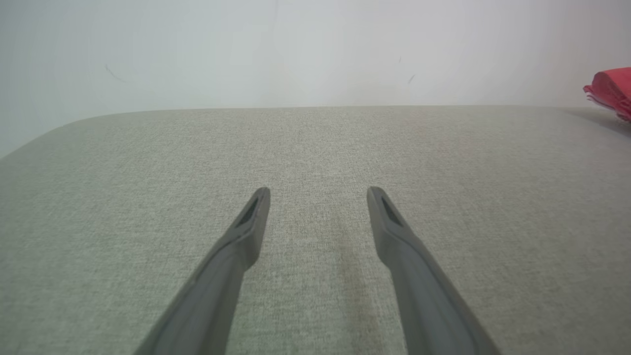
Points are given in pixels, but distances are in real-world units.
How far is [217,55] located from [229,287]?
487 mm

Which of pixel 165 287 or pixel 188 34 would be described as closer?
pixel 165 287

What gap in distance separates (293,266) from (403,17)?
50.0 cm

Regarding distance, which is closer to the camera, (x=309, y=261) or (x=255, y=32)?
(x=309, y=261)

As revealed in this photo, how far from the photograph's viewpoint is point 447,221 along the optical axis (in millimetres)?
160

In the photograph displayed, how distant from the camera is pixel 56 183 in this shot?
0.19 m

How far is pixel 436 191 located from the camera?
18.3 cm

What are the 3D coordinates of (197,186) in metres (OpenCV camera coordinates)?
(-0.094, -0.002, 0.184)

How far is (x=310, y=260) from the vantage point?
0.14 metres

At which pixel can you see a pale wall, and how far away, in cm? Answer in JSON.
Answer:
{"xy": [296, 49], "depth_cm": 44.4}

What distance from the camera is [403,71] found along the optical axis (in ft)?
1.60

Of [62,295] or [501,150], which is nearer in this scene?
[62,295]

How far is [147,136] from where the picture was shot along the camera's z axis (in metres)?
0.26

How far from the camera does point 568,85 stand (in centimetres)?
53.7

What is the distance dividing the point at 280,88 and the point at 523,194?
439 millimetres

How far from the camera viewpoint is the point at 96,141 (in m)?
0.25

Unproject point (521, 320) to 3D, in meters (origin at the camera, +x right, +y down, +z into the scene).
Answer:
(0.104, 0.067, 0.115)

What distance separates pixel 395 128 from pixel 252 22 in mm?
337
